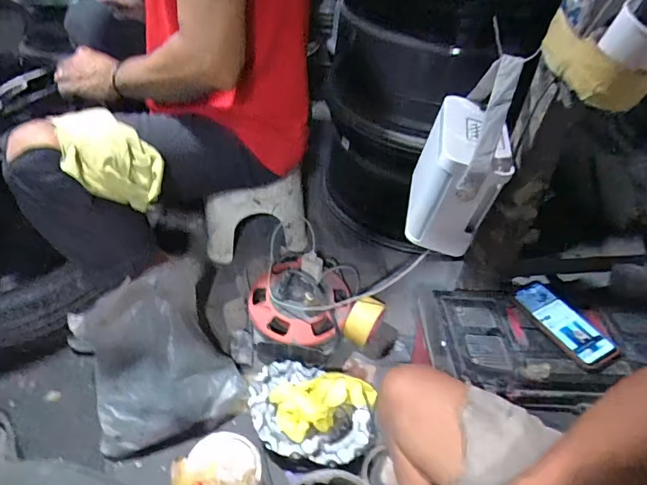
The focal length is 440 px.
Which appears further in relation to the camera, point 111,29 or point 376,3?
point 111,29

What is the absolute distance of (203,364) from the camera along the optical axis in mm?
752

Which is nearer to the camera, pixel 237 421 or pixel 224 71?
pixel 224 71

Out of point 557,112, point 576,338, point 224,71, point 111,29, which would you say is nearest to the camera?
point 557,112

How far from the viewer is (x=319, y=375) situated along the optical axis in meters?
0.795

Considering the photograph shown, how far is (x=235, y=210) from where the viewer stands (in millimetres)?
925

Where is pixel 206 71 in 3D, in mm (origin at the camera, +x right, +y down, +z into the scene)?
(-165, -241, 610)

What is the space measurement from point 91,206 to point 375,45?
58.0 centimetres

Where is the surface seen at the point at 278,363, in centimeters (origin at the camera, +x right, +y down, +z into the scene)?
(-8.6, 22.7, 81.8)

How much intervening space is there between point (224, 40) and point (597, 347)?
0.713 metres

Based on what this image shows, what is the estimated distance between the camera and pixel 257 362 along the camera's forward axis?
0.838 meters

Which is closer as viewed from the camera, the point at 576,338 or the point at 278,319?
the point at 576,338

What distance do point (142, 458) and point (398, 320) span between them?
1.935 ft

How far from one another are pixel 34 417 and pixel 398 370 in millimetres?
629

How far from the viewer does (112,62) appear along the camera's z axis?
71.5cm

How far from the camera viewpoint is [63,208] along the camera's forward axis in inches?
22.76

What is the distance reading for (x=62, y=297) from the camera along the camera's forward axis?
80.2 centimetres

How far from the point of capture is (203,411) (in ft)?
2.403

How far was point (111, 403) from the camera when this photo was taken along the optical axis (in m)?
0.712

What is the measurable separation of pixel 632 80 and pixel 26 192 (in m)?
0.710

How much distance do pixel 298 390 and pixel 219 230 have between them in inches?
16.04

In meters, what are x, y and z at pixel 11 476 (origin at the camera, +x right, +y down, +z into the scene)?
(-0.392, 0.293, 0.533)

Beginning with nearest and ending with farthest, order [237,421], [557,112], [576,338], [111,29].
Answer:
1. [557,112]
2. [576,338]
3. [237,421]
4. [111,29]
